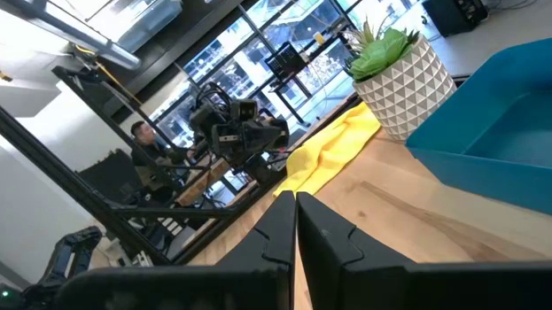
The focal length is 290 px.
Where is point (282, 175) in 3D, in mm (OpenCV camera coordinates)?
(17, 55, 770)

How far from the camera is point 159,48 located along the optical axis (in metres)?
4.512

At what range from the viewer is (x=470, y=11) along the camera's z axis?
3.022 meters

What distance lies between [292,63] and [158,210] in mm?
4213

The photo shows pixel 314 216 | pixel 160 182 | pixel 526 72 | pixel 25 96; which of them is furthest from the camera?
pixel 25 96

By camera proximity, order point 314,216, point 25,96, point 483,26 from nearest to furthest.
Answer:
point 314,216
point 483,26
point 25,96

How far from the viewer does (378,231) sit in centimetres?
36.4

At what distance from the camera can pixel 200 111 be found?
611 millimetres

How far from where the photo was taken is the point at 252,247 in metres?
0.064

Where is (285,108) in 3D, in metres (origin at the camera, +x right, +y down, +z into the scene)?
(0.160, -0.763, 4.741)

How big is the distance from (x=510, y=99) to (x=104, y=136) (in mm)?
3765

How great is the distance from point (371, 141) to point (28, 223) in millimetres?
4701

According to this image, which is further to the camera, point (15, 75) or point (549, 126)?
point (15, 75)

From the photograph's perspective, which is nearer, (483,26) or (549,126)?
(549,126)

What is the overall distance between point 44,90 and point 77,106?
0.699 metres

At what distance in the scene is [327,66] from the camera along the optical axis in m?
4.616

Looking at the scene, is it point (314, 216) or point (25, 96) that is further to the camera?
point (25, 96)

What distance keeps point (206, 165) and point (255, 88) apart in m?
2.944

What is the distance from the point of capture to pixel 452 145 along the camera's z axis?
36.3 centimetres

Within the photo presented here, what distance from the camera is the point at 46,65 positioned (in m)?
3.476

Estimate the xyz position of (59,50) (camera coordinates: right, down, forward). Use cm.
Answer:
(-263.6, -128.1, 346.1)

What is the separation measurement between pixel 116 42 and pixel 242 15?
1859 millimetres

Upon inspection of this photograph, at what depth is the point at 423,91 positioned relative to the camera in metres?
0.433
